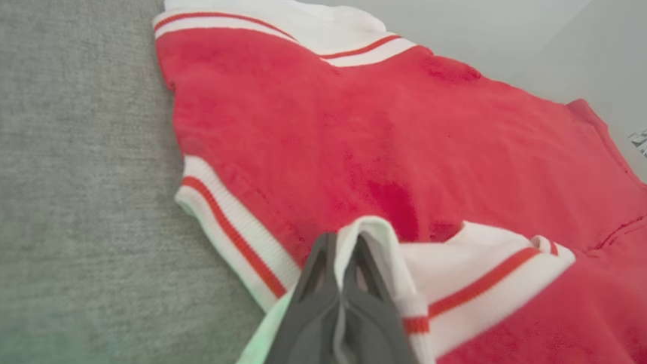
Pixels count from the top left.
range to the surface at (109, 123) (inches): 5
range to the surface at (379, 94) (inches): 8
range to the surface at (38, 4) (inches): 6
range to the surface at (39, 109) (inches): 5
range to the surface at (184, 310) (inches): 4
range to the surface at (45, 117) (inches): 4
